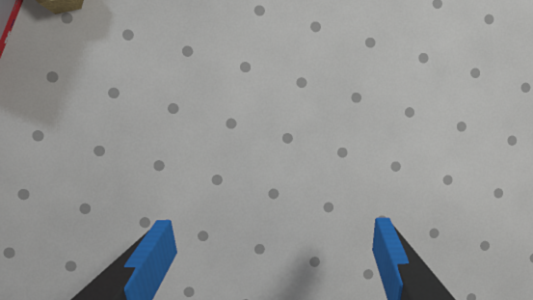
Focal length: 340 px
In the photo, pixel x=171, y=122 is found to the left of the gripper.
Measured along the approach axis, the fingertips are short of pixel x=171, y=122 by 5 centimetres.
